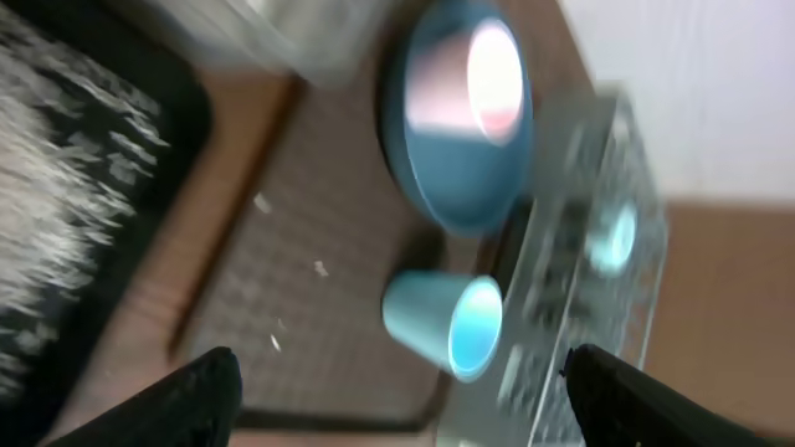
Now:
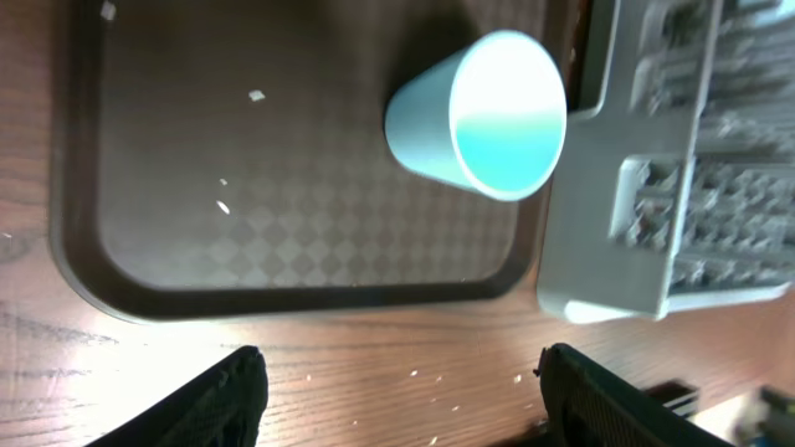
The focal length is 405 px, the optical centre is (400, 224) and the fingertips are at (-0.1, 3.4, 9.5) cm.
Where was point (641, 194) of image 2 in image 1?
[524, 374]
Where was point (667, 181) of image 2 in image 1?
[540, 367]
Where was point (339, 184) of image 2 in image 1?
[346, 334]
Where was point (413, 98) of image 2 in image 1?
[411, 290]
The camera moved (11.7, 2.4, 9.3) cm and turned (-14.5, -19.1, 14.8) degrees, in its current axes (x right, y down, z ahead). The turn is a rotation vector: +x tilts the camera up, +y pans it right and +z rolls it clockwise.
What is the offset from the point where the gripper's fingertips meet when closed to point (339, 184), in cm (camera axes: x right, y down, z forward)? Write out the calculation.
In image 1: (346, 334)
Lens distortion: small
Without the rotation = (346, 334) rotated by (14.5, 19.1, -14.8) degrees = (498, 223)
Shift in x = 498 - 339 = 159 px
Pixels from centre = 498 - 400 = 98 px
Depth = (focal length · move right - pixels from centre · move ahead) / shift = (405 · 11.7 - 98 · 9.3) / 159 = (4738.5 - 911.4) / 159 = 3827.1 / 159 = 24.1 cm
Right of the camera = (x - centre x) · depth / focal length = (339 - 400) · 24.1 / 405 = -3.6 cm
Down from the camera = (y - centre y) · depth / focal length = (184 - 224) · 24.1 / 405 = -2.4 cm
From the fingertips = (right, down, depth) - fingertips = (-3.6, -2.4, 24.1) - (-0.1, 3.4, 9.5) = (-3.5, -5.8, 14.6) cm
Between the fingers? no
